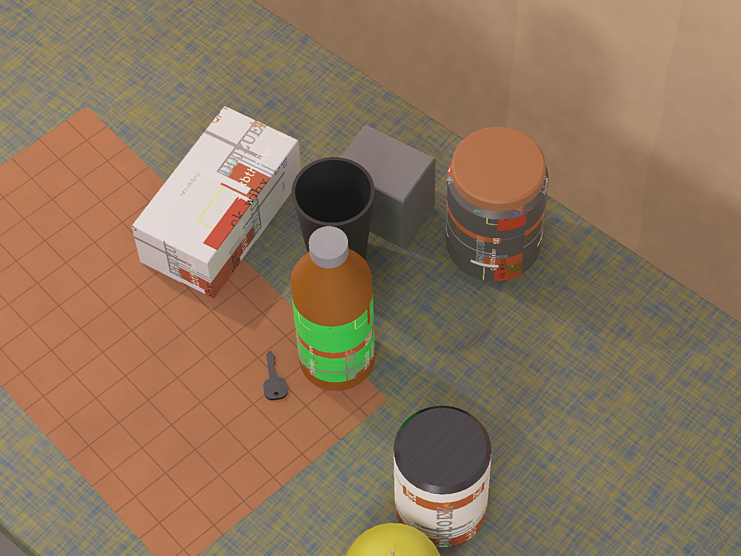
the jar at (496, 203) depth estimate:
145 cm
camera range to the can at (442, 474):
134 cm
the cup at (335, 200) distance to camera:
154 cm
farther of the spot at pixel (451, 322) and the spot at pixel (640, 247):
the spot at pixel (640, 247)
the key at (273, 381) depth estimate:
150 cm
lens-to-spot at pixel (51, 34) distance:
171 cm
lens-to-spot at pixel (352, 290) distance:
139 cm
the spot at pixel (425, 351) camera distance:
152 cm
